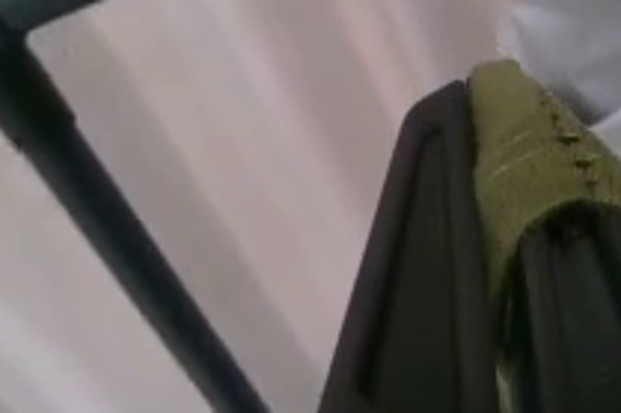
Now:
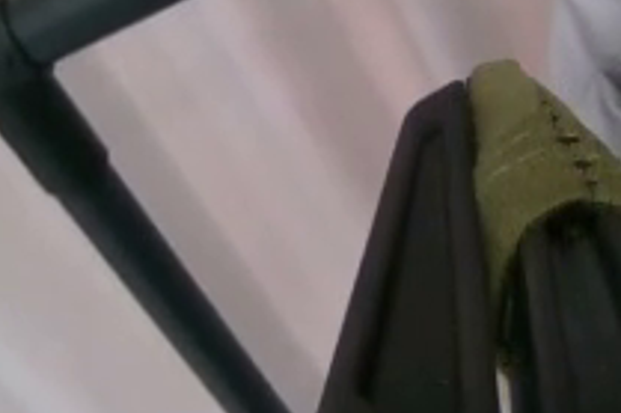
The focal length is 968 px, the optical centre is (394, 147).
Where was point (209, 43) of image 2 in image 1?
[201, 16]
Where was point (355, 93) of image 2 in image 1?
[341, 71]
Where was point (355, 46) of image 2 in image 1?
[343, 25]
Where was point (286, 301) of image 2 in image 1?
[267, 272]
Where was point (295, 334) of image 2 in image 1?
[275, 304]
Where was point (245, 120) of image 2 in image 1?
[233, 93]
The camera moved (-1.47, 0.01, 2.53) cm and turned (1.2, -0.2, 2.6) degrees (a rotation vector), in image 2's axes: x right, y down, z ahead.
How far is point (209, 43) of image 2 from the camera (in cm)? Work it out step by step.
Same point in image 1: (201, 16)
Lens distortion: small
With the camera's turn undone = (201, 16) rotated by (-1.2, 0.2, -2.6) degrees = (200, 45)
Disparity in x = 200 - 209 = -9 px, too small to triangulate
Estimated depth ≈ 98.3 cm
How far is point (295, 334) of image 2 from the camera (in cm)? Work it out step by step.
Same point in image 1: (275, 304)
Lens distortion: small
With the camera's turn undone = (275, 304) rotated by (-1.2, 0.2, -2.6) degrees = (286, 330)
Disparity in x = 286 - 295 = -9 px, too small to triangulate
Estimated depth ≈ 121.8 cm
